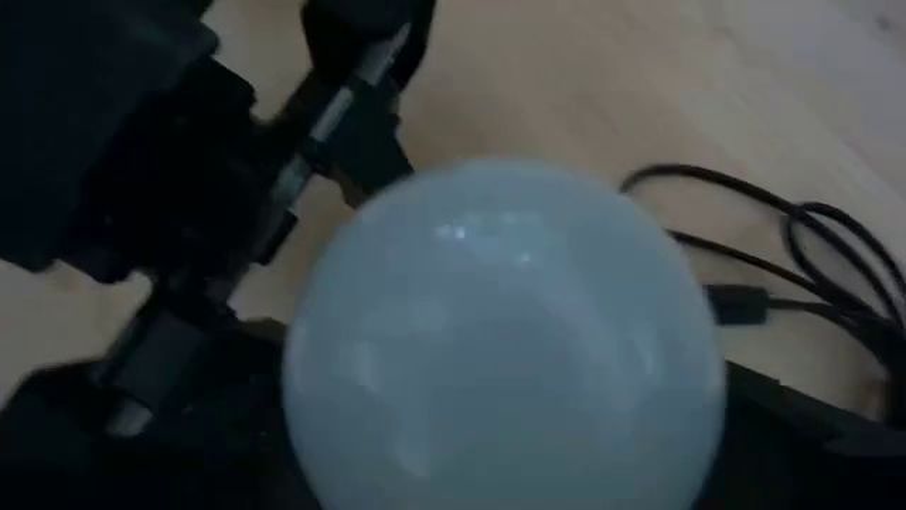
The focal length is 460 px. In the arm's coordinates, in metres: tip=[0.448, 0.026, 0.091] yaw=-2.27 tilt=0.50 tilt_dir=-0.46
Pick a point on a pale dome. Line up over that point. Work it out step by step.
Pale dome: pixel (503, 340)
Spot straight below the gripper: (499, 336)
Gap right in the picture ≈ 0.002 m
Gap up in the picture ≈ 0.002 m
Picture right, in the arm's axes = (cos(yaw), sin(yaw)) = (cos(-2.27), sin(-2.27)) = (-0.644, -0.765)
Picture up, in the arm's axes = (-sin(yaw), cos(yaw)) = (0.765, -0.644)
Move = gap right × picture right + gap up × picture up = 0.002 × (-0.644, -0.765) + 0.002 × (0.765, -0.644) = (0.000, -0.003) m
New position = tip + move = (0.448, 0.026) + (0.000, -0.003) = (0.448, 0.023) m
Length of the move = √(0.000² + (-0.003)²) = 0.003 m
Already lined up (within 0.02 m)? 0.003 < 0.02, so yes
